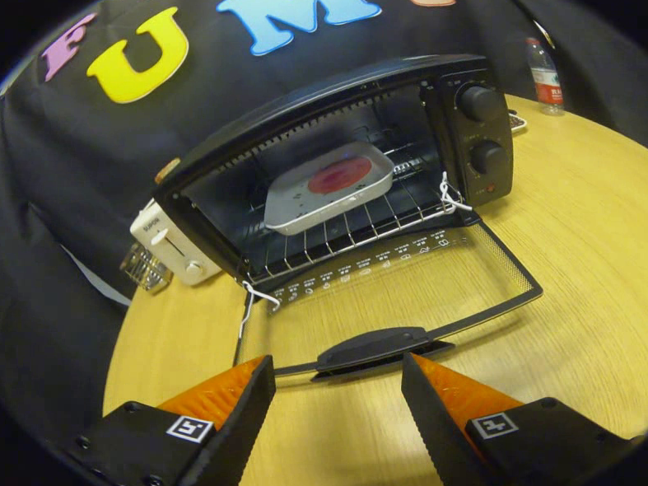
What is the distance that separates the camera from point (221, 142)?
0.617 feet

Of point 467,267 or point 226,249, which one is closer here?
point 467,267

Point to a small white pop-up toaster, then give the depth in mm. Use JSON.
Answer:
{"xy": [170, 246], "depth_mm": 345}

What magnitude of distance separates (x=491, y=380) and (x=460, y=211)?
167 millimetres

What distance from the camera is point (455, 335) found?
0.181 m

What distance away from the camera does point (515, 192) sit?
9.70 inches

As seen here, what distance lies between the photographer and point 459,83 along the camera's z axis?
5.98 inches

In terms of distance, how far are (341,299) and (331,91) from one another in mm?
209

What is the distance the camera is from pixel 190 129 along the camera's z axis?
0.556 meters

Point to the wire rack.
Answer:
(351,234)

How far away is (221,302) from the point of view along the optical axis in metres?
0.340

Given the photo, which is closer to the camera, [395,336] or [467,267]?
[395,336]

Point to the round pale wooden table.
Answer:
(589, 279)

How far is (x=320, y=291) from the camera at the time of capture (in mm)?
274

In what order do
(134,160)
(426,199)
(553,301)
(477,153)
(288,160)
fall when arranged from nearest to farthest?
1. (553,301)
2. (477,153)
3. (426,199)
4. (288,160)
5. (134,160)

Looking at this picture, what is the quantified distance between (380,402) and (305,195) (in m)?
0.254

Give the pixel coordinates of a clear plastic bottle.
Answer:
(545,75)

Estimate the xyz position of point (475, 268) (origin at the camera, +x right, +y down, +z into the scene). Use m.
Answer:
(0.134, 0.024, 0.211)

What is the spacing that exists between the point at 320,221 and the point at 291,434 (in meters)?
0.241

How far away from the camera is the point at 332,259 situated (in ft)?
0.968

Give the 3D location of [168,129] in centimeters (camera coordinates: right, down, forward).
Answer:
(-39.6, -33.2, 54.4)
